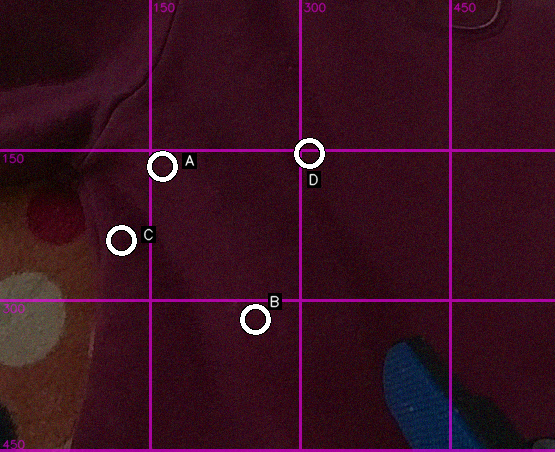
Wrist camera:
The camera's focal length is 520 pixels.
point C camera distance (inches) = 7.1
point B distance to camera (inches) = 6.7
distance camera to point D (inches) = 8.3
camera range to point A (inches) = 7.3
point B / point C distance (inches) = 2.2
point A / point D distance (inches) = 2.4
